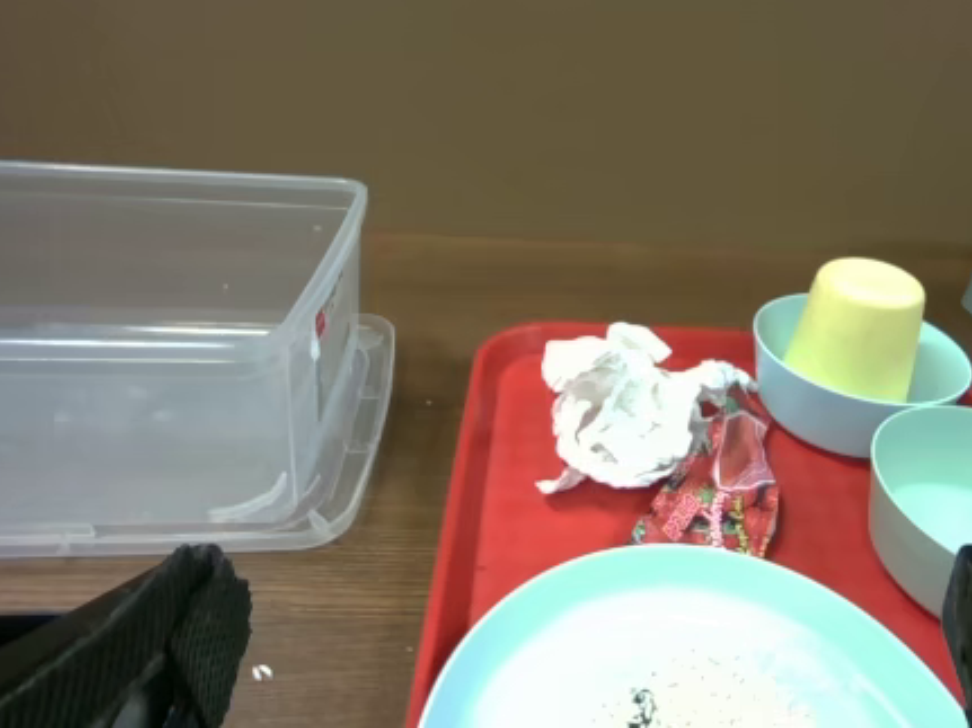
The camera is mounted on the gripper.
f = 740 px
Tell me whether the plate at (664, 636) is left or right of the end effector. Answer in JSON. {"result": "right"}
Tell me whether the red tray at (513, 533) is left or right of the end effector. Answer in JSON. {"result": "left"}
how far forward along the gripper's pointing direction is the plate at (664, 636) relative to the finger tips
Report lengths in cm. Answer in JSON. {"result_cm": 13.1}
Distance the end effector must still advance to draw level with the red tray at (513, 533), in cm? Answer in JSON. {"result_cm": 18.8}
